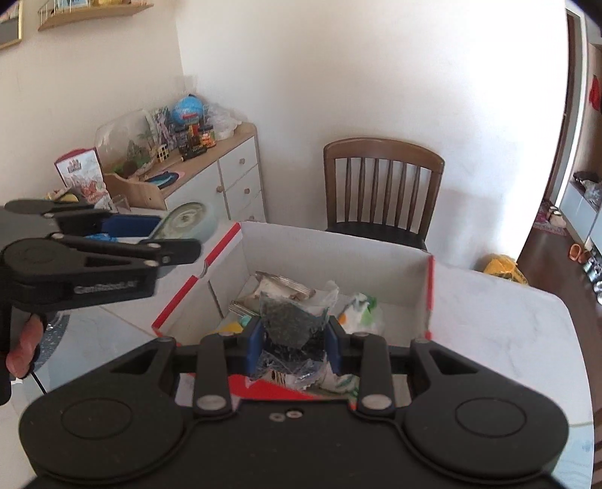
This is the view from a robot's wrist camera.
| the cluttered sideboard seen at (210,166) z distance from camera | 89 cm |
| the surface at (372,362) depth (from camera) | 8 cm |
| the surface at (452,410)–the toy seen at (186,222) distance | 21 cm |
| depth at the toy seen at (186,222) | 21 cm |
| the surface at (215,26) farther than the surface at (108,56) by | 20 cm |
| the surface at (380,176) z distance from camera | 104 cm |
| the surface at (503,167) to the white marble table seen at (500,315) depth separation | 49 cm |
